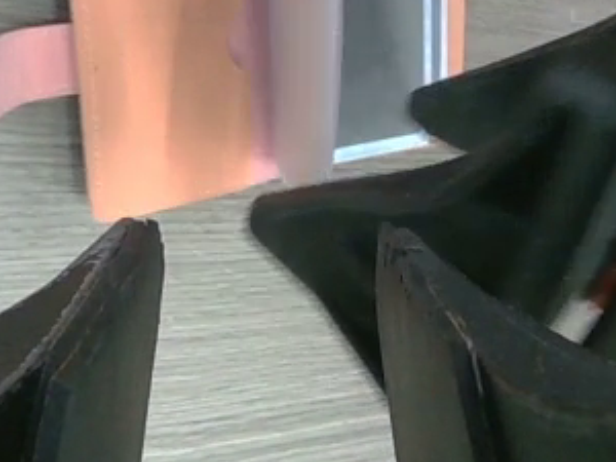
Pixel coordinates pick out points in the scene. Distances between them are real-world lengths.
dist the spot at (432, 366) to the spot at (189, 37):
18.7 centimeters
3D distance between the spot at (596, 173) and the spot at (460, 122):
13.4 centimeters
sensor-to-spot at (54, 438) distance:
8.0 centimeters
